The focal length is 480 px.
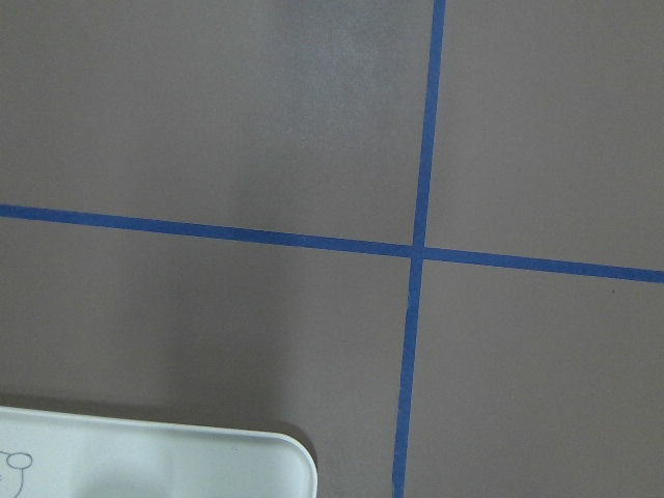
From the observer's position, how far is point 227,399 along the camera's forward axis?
0.376 meters

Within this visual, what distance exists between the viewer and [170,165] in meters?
0.390

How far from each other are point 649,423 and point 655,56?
30.6 cm

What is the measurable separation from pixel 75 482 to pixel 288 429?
0.547 feet

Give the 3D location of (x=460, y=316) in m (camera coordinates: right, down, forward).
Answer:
(0.104, 0.055, 0.386)

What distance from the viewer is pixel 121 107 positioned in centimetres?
39.3

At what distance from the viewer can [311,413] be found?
377 millimetres

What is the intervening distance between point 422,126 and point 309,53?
112mm

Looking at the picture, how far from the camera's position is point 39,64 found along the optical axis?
0.394 meters

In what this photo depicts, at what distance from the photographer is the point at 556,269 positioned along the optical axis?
0.391 m

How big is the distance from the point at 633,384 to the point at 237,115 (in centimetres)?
38.8

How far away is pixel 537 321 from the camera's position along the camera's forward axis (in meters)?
0.387

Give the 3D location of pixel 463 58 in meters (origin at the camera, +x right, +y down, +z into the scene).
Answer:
(0.111, -0.159, 0.403)

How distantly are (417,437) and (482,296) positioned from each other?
12.3cm

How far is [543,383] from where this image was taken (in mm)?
383

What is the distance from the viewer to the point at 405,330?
0.384 m

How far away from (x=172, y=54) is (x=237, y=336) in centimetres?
23.8

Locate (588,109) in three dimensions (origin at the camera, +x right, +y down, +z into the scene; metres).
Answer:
(0.216, -0.116, 0.402)
